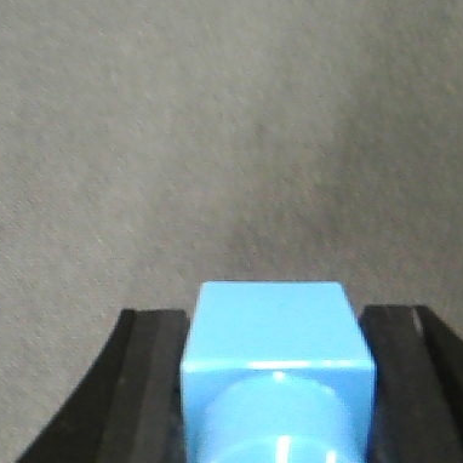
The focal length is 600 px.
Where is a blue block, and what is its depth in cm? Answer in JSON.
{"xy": [273, 339], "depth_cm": 9.4}
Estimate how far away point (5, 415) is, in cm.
22.7
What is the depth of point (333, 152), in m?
0.227
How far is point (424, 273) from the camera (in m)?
0.220
